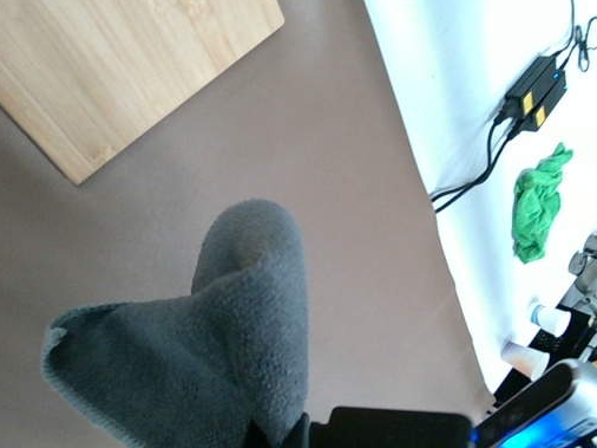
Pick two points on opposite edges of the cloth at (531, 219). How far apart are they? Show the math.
Physical size ≈ 21.7 cm
Endpoints: (522, 260), (546, 157)
Size in pixels = √((546 − 522)² + (260 − 157)²) = 106 px
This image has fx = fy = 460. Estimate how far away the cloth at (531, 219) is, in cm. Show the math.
Depth = focal length × physical size / size in pixels = 460 × 21.7 / 106 = 94.2 cm
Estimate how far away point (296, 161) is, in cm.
51.1
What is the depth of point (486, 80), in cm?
69.8
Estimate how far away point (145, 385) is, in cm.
16.4
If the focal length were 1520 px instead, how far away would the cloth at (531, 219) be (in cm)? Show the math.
Depth = focal length × physical size / size in pixels = 1520 × 21.7 / 106 = 311.2 cm
